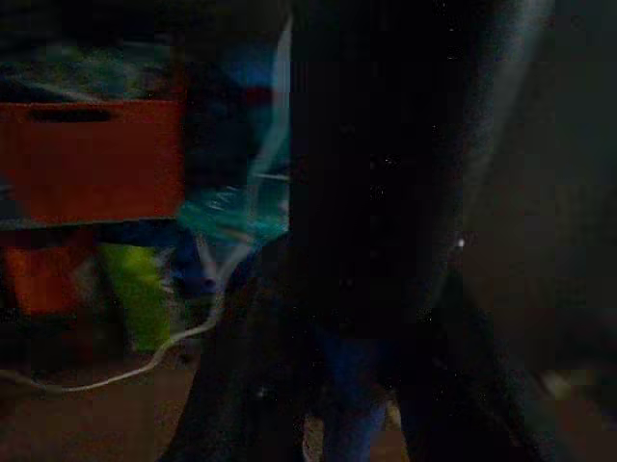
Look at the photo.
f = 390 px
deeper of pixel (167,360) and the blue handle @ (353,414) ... Pixel (167,360)
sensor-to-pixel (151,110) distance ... 0.521 meters
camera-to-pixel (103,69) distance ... 0.613 meters
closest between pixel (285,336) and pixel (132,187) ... Pixel (285,336)
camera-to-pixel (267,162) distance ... 0.688 meters
